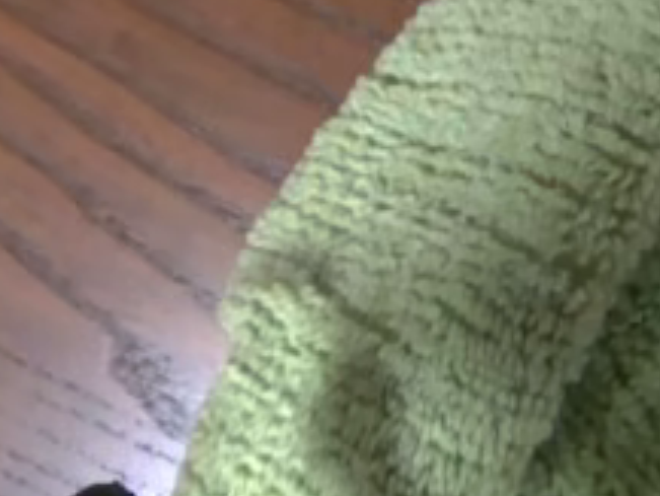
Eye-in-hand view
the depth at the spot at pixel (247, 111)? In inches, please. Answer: ~6.4 inches.
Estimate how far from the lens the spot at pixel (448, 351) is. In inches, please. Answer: ~4.6 inches.
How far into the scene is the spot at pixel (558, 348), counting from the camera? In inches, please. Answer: ~4.5 inches.
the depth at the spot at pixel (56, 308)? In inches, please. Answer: ~7.0 inches.
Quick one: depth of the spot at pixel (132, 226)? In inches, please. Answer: ~6.8 inches.
